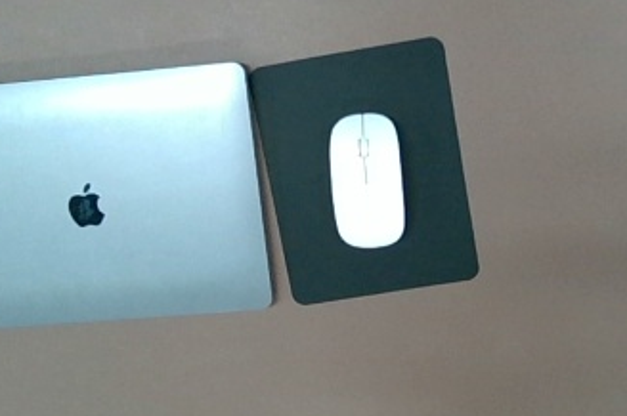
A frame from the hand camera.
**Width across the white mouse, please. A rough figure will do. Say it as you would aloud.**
Six centimetres.

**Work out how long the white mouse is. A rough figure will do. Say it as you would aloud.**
Eleven centimetres.

